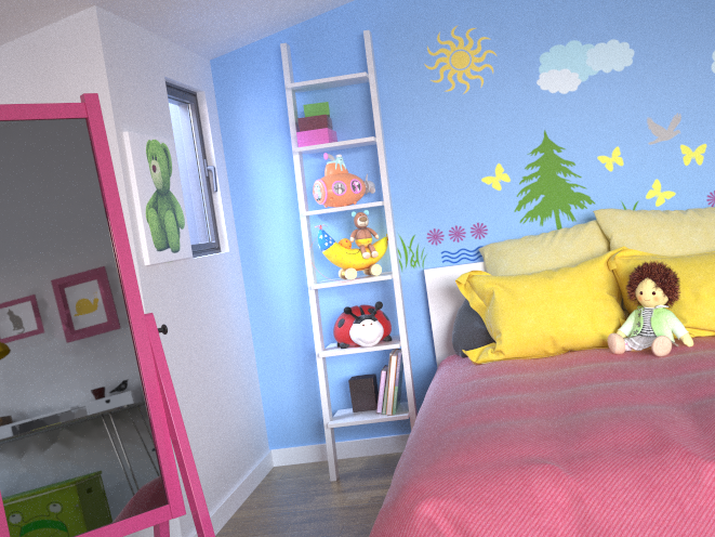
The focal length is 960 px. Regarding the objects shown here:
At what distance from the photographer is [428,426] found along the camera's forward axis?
9.27 feet

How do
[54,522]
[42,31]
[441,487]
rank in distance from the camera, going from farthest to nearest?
1. [42,31]
2. [54,522]
3. [441,487]

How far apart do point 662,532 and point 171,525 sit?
1763 mm

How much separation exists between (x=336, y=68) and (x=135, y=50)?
3.49 feet

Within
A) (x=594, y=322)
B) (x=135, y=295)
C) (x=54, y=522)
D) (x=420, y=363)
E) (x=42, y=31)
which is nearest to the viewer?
(x=54, y=522)

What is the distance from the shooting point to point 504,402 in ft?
9.18

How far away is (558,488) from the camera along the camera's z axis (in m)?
2.14

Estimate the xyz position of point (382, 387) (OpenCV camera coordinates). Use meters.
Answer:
(0.10, 0.50, 3.99)

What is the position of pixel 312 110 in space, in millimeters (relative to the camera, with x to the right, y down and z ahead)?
(-188, -659, 4060)

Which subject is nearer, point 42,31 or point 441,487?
point 441,487

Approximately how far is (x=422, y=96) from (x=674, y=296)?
1.48 m

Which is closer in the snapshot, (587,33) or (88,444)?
(88,444)

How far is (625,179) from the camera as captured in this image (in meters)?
4.08

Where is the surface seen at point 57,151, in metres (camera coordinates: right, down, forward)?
(-0.76, -0.30, 2.51)

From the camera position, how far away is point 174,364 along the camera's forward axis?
3.36 meters

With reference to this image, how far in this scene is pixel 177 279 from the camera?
351 centimetres

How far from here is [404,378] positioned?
169 inches

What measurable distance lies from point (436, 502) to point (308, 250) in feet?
6.70

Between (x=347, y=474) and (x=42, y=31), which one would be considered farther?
(x=347, y=474)

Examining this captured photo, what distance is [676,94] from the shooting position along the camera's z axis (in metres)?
4.02

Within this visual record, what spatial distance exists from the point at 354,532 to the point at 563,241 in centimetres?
144

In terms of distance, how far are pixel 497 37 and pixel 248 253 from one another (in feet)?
4.75

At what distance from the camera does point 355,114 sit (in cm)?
423
